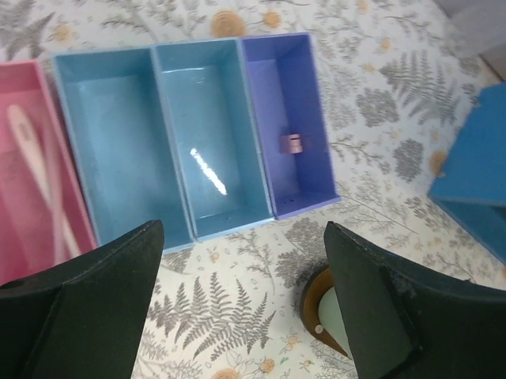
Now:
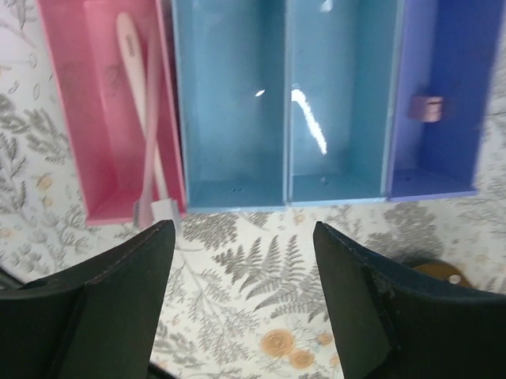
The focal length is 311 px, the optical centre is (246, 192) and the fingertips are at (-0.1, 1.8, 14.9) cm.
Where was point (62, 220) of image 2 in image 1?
out of view
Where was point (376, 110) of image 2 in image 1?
[250, 151]
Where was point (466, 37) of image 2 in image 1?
[300, 90]
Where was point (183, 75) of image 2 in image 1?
[79, 148]
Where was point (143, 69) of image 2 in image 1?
[40, 149]
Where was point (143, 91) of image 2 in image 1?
[43, 168]
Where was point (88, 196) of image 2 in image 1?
out of view
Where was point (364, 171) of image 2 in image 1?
[254, 201]
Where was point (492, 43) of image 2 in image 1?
[315, 92]
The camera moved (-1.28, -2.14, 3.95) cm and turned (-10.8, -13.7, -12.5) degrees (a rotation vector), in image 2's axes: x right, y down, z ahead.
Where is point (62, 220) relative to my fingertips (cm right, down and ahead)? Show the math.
Match in image 1: out of view, so can't triangulate
Estimated depth: about 30.0 cm
Right of the camera: about -18.0 cm
Down from the camera: about 2.8 cm
From the fingertips = (right, down, depth) - fingertips = (-18.0, 2.8, 30.0) - (-0.1, 1.8, 14.9) = (-17.9, 1.0, 15.1) cm
Between the fingers? no
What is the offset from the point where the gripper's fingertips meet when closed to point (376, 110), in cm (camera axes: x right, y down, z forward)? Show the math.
Match in image 1: (250, 151)
Lens distortion: small
Corrected for the turn = (250, 151) rotated by (10.8, 13.7, 12.5) degrees = (344, 97)
Shift in x = 344 - 376 = -32 px
Pixels from centre = 344 - 246 = 98 px
Depth = (focal length * move right - pixels from centre * move ahead) / shift = (311 * (-1.28) - 98 * 3.95) / (-32) = (-398.08 - 387.1) / (-32) = -785.18 / (-32) = 24.5 cm
Right of the camera = (x - centre x) * depth / focal length = (376 - 246) * 24.5 / 311 = 10.2 cm
Down from the camera = (y - centre y) * depth / focal length = (110 - 192) * 24.5 / 311 = -6.5 cm
From the fingertips = (right, down, depth) - fingertips = (10.2, -6.5, 24.5) - (-0.1, 1.8, 14.9) = (10.3, -8.3, 9.6) cm
Between the fingers? no
